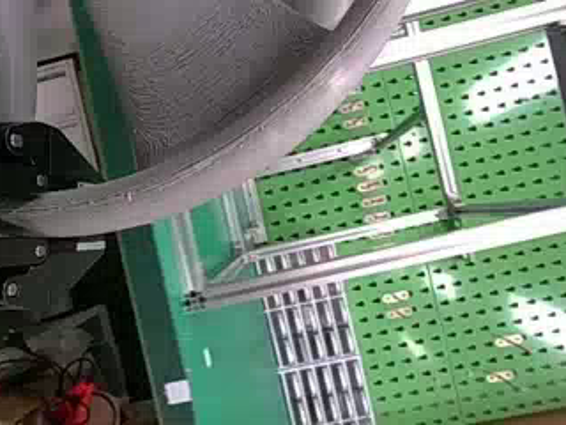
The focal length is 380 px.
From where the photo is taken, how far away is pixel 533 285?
47.15 inches

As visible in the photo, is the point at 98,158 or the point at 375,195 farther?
the point at 375,195

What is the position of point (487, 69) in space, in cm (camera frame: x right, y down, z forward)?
(62.2, -43.6, 120.6)

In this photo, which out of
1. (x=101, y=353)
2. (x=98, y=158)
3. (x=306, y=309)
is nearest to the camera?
(x=98, y=158)

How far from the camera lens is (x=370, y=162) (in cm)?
120.3

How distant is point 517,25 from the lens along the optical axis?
0.405m

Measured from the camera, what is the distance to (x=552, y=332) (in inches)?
47.11

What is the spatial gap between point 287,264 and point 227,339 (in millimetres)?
529

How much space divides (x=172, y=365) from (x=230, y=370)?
18.7cm

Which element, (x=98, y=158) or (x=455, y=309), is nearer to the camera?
(x=98, y=158)

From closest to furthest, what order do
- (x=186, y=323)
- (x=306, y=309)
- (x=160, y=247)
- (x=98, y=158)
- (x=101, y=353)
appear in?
1. (x=160, y=247)
2. (x=186, y=323)
3. (x=98, y=158)
4. (x=306, y=309)
5. (x=101, y=353)

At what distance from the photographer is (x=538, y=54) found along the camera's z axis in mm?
1206

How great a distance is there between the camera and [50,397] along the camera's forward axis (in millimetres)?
711

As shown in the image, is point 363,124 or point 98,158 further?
point 363,124

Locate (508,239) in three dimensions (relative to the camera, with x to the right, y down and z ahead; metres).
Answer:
(0.205, 0.025, 0.361)

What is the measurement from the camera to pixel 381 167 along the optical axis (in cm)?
120.3

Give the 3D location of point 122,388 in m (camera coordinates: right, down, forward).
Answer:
(-0.507, 0.557, 1.164)

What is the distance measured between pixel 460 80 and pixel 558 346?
0.859 meters

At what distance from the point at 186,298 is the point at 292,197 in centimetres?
85.4

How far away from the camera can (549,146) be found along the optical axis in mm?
1202

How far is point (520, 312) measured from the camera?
3.924ft

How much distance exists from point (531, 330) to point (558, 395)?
21.2 centimetres

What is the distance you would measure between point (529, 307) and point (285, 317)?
756mm
